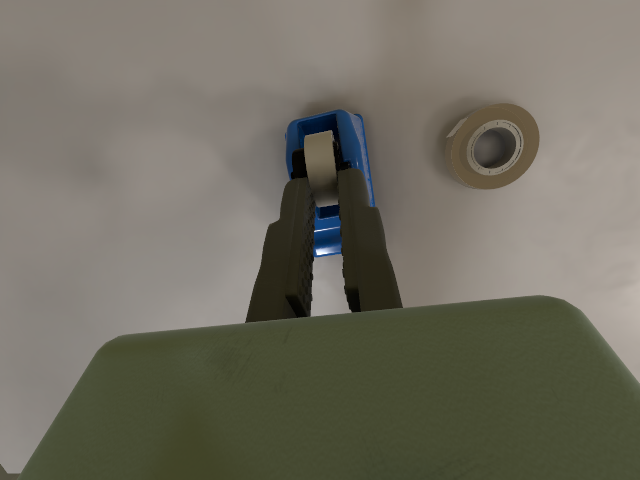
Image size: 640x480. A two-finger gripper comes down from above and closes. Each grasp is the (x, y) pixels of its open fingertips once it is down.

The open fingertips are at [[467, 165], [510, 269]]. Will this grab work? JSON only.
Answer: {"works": false, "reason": "finger_hits_object"}

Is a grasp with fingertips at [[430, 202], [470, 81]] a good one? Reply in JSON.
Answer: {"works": false, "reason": "slips"}

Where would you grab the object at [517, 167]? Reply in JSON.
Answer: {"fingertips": [[482, 204], [490, 89]]}

